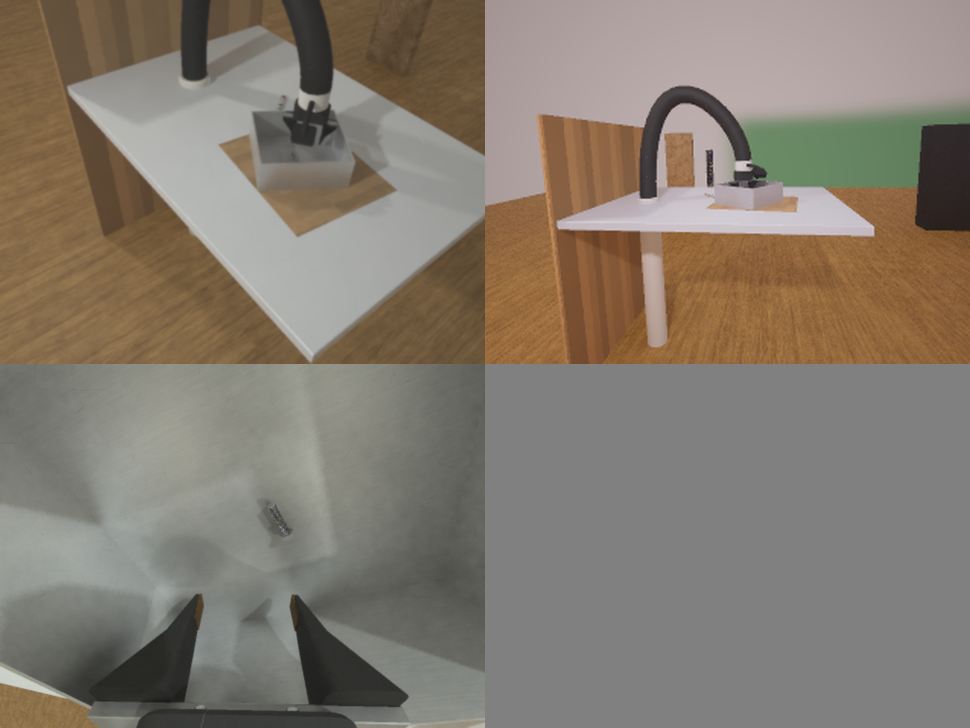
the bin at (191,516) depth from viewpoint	4.8 inches.
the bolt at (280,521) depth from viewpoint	4.5 inches.
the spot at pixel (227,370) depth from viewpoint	3.3 inches.
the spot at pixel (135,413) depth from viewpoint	3.6 inches.
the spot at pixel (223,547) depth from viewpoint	5.2 inches.
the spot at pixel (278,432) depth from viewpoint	3.7 inches.
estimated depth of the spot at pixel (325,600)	6.3 inches.
